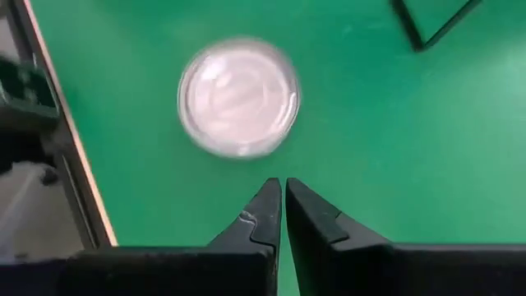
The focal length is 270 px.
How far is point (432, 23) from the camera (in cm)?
22.6
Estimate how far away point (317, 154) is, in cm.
21.3
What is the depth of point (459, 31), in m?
0.223
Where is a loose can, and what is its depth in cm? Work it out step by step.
Pixel: (238, 97)
Opposite edges: (177, 98), (300, 98)
Apparent span = 300 − 177 = 123 px
True span ≈ 10.2 cm
Depth = focal length × true span ÷ apparent span = 270 × 10.2 ÷ 123 = 22.4 cm
